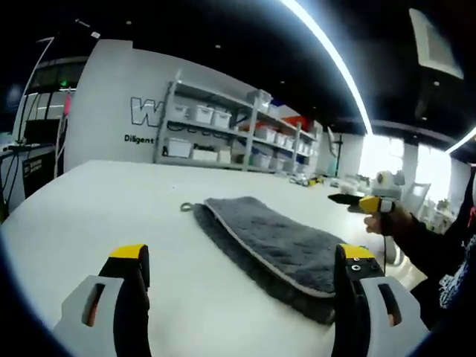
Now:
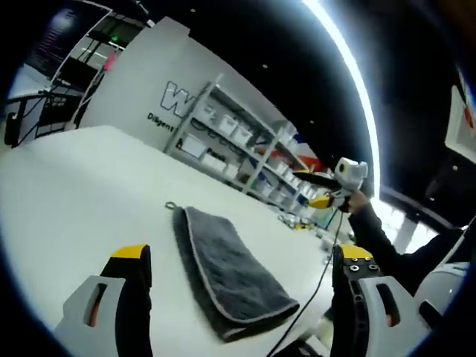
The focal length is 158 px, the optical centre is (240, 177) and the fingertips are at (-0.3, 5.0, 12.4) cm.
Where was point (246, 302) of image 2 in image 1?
[328, 270]
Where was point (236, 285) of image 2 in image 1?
[304, 257]
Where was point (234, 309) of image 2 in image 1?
[323, 284]
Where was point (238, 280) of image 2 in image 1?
[303, 251]
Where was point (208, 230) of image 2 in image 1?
[239, 214]
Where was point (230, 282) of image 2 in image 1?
[298, 258]
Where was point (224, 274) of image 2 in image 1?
[286, 252]
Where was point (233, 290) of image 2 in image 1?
[307, 264]
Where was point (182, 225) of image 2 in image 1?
[211, 221]
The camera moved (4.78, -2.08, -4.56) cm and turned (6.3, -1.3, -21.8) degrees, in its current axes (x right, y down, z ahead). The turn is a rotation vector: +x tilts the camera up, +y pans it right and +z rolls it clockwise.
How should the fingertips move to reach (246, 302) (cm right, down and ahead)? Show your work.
Match in image 1: (328, 270)
Lens distortion: too large to triangulate
Estimated depth ≈ 17.2 cm
Right of the camera ≈ 0.8 cm
Down from the camera ≈ 17.7 cm
From the fingertips = (right, down, depth) − fingertips = (0.8, 17.7, 17.2) − (-0.3, 5.0, 12.4) = (1.1, 12.7, 4.8) cm
Between the fingers? no
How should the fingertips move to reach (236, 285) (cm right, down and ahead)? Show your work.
Match in image 1: (304, 257)
Lens distortion: too large to triangulate
Estimated depth ≈ 21.2 cm
Right of the camera ≈ -0.8 cm
Down from the camera ≈ 17.3 cm
From the fingertips = (right, down, depth) − fingertips = (-0.8, 17.3, 21.2) − (-0.3, 5.0, 12.4) = (-0.5, 12.3, 8.8) cm
Between the fingers? no
